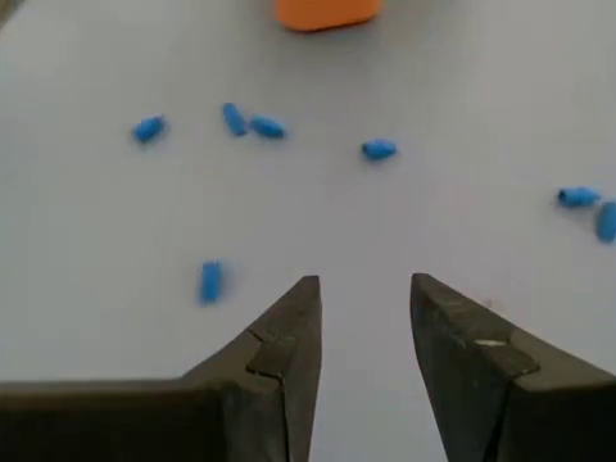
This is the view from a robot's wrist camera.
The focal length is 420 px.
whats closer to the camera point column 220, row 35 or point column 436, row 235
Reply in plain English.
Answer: Point column 436, row 235, it seems.
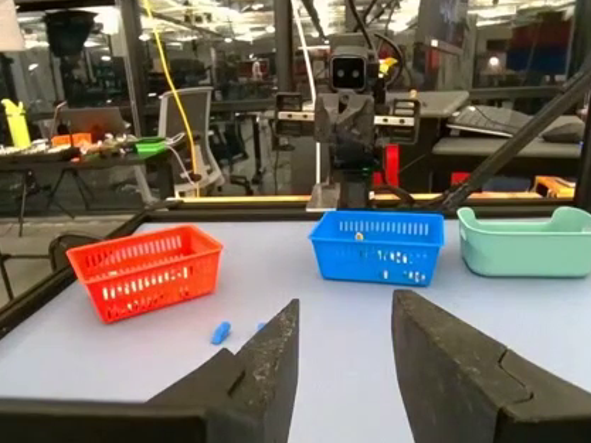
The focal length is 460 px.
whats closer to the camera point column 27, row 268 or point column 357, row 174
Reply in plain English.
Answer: Point column 357, row 174, it seems.
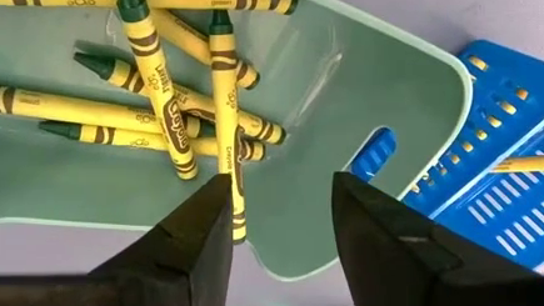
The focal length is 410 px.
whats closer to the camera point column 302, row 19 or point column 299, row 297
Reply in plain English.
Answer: Point column 302, row 19, it seems.
